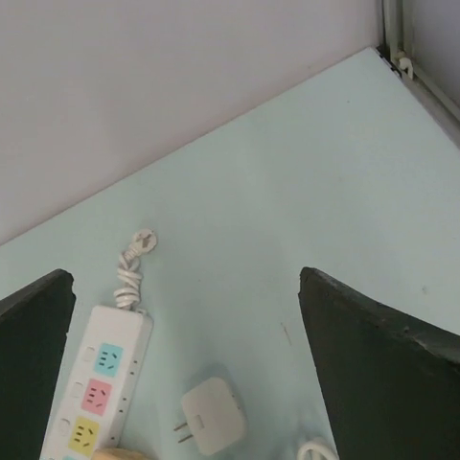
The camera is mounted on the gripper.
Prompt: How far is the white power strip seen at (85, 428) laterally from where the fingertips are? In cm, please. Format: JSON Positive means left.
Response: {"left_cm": 11.1}

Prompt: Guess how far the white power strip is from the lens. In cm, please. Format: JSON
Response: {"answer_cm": 45.4}

